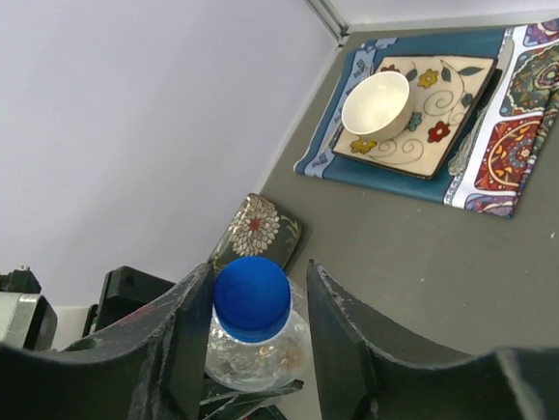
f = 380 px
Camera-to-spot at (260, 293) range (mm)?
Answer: 140 millimeters
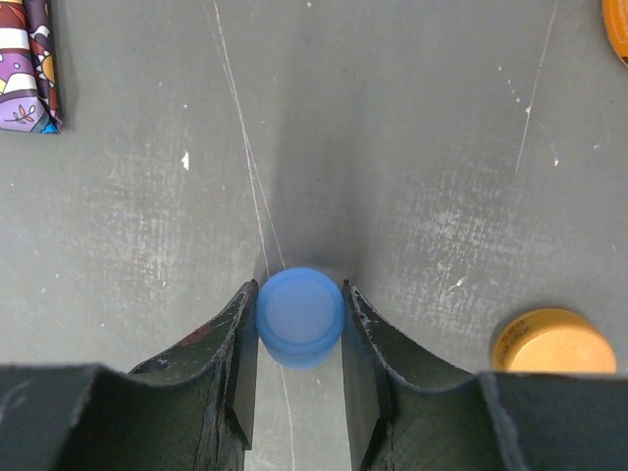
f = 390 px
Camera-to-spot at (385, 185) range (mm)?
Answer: 140 millimeters
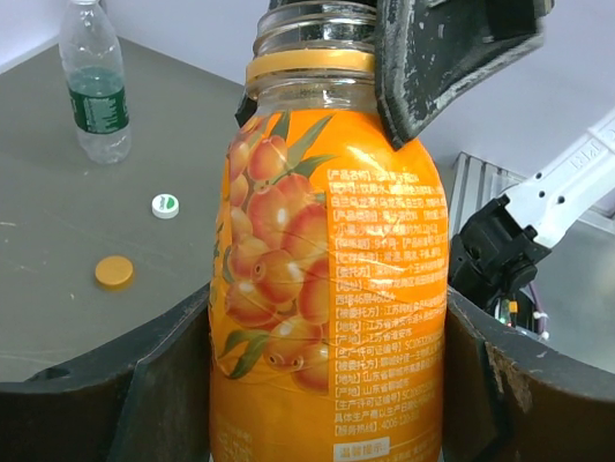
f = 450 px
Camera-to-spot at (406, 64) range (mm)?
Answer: 99 millimeters
